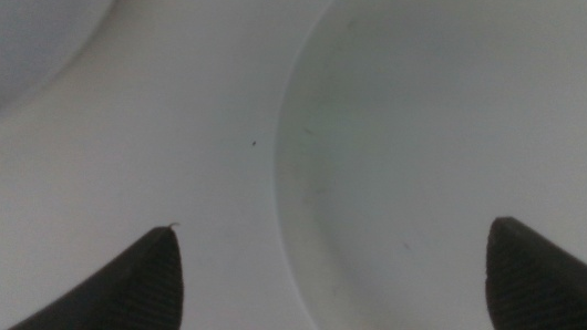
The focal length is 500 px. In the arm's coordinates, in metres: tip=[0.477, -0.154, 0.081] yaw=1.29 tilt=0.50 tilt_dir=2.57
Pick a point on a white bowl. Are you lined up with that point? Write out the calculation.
White bowl: pixel (484, 121)
Spot straight below the gripper: (308, 230)
Error right in the picture ≈ 0.067 m
Error up in the picture ≈ 0.037 m
Picture right, in the arm's axes = (cos(yaw), sin(yaw)) = (cos(1.29), sin(1.29)) = (0.277, 0.961)
Picture up, in the arm's axes = (-sin(yaw), cos(yaw)) = (-0.961, 0.277)
Move = error right × picture right + error up × picture up = 0.067 × (0.277, 0.961) + 0.037 × (-0.961, 0.277) = (-0.017, 0.075) m
New position = tip + move = (0.477, -0.154) + (-0.017, 0.075) = (0.460, -0.079) m
Distance to move = √((-0.017)² + 0.075²) = 0.077 m
Lined up (within 0.02 m)? 0.077 ≥ 0.02, so no
